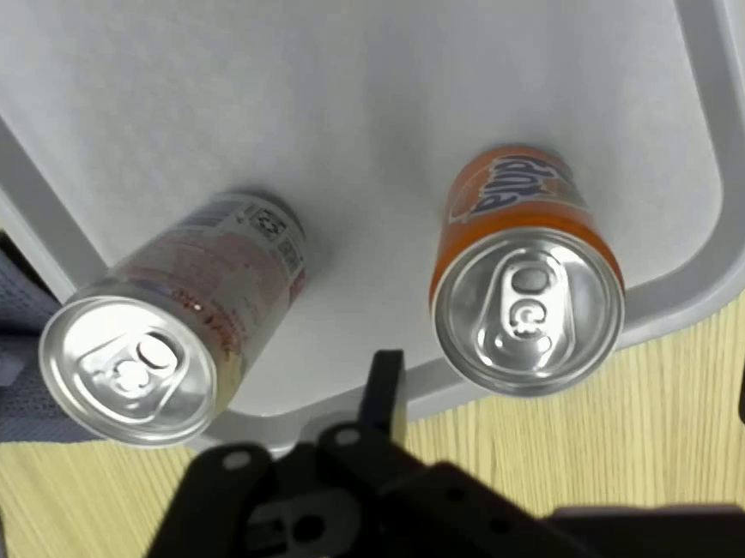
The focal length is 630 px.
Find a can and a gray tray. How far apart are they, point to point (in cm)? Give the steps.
Can: at (529, 290), depth ≈ 17.0 cm
Gray tray: at (109, 108), depth ≈ 25.8 cm
Gap across the image ≈ 18.0 cm
Depth gap = 25.8 - 17.0 = 8.8 cm
Total distance = √(gap across the image² + depth gap²) = √(18.0² + 8.8²) = 20.0 cm
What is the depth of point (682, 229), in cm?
27.1
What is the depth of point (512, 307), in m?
0.17
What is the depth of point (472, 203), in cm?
19.8
